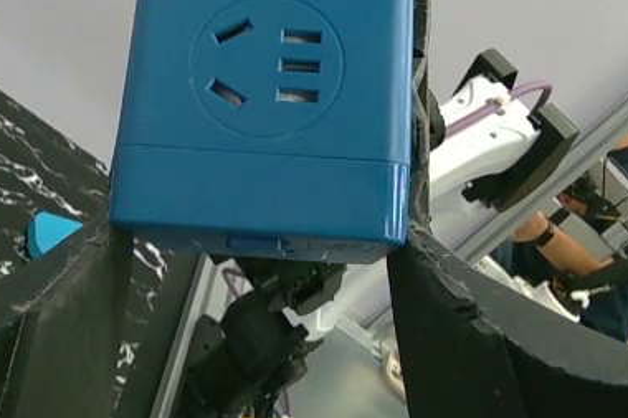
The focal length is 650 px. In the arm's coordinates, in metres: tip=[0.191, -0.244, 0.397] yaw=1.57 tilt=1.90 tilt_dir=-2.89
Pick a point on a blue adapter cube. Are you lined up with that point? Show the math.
Blue adapter cube: at (265, 129)
Spot straight below the gripper: (261, 231)
Gap right in the picture ~ -0.018 m
Gap up in the picture ~ -0.009 m (as if seen from straight overhead; perspective puts the point's pixel above the landing spot)
Picture right, in the arm's axes = (cos(yaw), sin(yaw)) = (cos(1.57), sin(1.57)) = (0.001, 1.000)
Picture up, in the arm's axes = (-sin(yaw), cos(yaw)) = (-1.000, 0.001)
Move = gap right * picture right + gap up * picture up = -0.018 * (0.001, 1.000) + (-0.009) * (-1.000, 0.001) = (0.009, -0.018) m
Goal = tip + move = (0.191, -0.244) + (0.009, -0.018) = (0.200, -0.262) m
Length of the move = sqrt(0.009**2 + (-0.018)**2) = 0.02012 m
Lined up (within 0.02 m)? 0.02012 >= 0.02, so no
